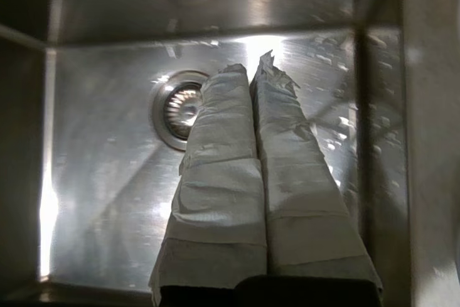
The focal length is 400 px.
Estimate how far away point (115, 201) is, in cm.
60.8
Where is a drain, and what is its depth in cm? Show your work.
Pixel: (178, 95)
Edge pixels: (162, 139), (187, 70)
Span in the image = sqrt((187 - 162)**2 + (139 - 70)**2) = 73 px
Actual span ~ 10.7 cm
Depth = focal length * actual span / span in the image = 400 * 10.7 / 73 = 58.6 cm
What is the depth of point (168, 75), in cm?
59.5
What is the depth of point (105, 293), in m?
0.59
